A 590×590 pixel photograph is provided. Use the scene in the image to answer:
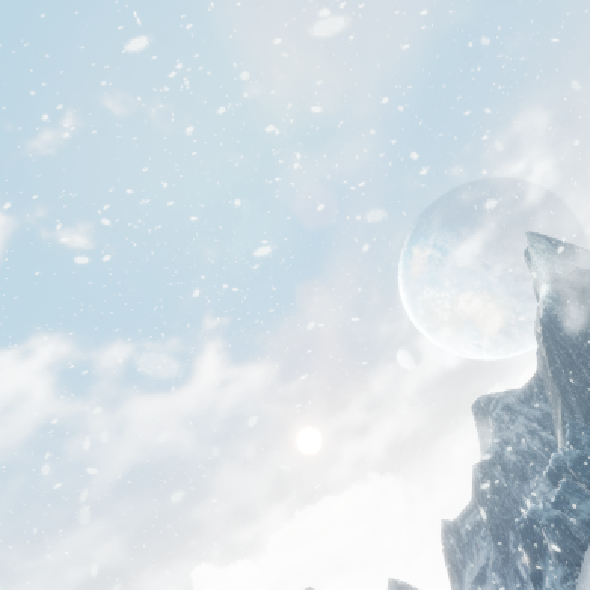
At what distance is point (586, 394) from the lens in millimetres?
53458

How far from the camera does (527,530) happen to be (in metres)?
46.2

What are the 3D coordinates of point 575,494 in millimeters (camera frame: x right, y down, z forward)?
(26737, 18565, 46315)

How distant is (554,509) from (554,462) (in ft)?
23.8

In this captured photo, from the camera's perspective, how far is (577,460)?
160ft

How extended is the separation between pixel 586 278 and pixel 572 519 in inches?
1089

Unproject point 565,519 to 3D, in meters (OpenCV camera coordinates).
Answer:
(24.09, 19.64, 43.57)

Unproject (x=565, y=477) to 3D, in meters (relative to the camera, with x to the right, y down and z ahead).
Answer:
(27.63, 18.25, 49.64)

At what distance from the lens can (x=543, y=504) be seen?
4595 centimetres

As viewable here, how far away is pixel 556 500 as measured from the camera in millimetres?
46663

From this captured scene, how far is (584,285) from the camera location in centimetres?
5674

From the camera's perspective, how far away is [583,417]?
53.2 meters

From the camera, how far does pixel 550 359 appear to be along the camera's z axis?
196 ft

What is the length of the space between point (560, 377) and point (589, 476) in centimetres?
1335

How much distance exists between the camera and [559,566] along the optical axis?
4139 cm

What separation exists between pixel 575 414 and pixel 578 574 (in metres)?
19.2
